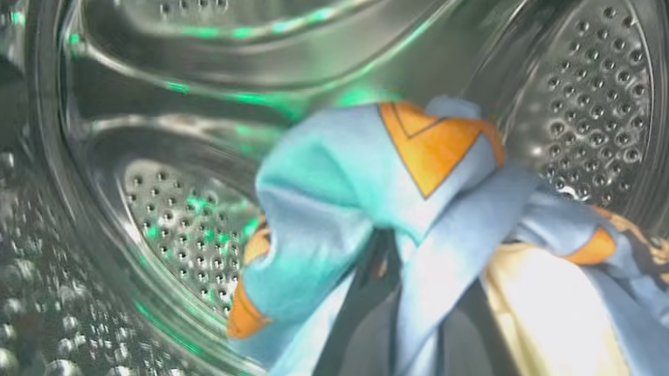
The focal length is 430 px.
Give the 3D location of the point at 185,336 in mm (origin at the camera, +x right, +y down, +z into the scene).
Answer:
(-135, 136, 424)

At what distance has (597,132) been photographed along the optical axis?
1.007 feet

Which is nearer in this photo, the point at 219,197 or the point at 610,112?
the point at 610,112

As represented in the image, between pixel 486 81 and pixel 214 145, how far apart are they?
0.22m

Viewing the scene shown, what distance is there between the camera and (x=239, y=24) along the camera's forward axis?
0.33 metres

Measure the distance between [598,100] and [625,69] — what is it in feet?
0.10

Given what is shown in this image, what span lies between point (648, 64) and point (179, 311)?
45.6 centimetres

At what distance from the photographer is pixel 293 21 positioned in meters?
0.32

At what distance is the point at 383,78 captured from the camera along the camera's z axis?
0.31 meters

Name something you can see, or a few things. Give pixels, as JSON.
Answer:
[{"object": "clothes", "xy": [362, 187]}]

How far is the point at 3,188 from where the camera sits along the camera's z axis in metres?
0.34

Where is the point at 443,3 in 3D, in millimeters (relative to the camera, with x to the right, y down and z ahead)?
(76, -131, 289)

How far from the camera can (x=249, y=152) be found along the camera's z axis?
0.36 meters

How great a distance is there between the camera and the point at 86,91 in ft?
1.20

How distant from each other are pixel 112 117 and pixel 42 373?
0.19 meters

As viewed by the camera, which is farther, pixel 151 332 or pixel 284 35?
pixel 151 332

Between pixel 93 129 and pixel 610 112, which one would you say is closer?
pixel 610 112

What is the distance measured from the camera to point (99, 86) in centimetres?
36.2
